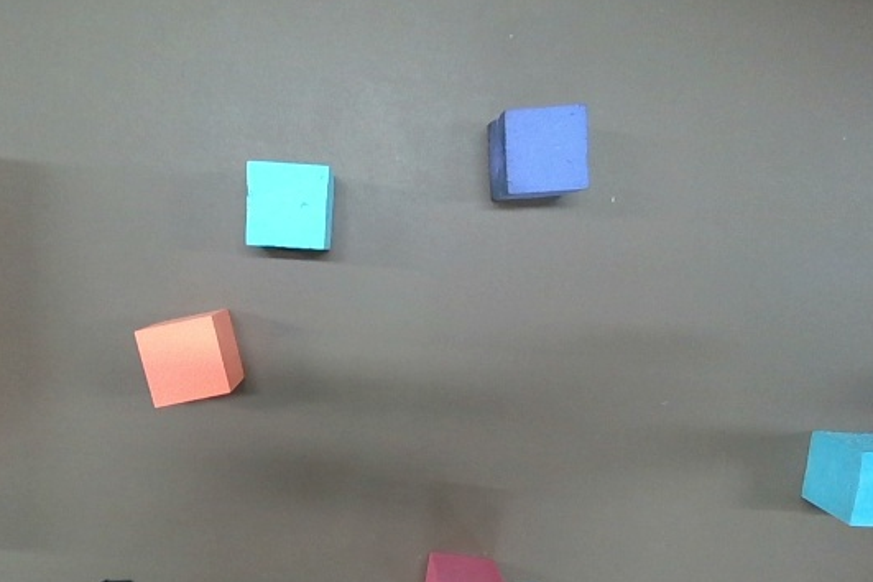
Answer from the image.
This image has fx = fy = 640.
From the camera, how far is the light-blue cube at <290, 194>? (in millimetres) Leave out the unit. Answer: 452
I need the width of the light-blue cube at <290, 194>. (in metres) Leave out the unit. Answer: 0.062
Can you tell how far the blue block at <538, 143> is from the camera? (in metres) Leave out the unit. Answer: 0.447
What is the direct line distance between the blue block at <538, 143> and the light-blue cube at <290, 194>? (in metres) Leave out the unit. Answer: 0.179
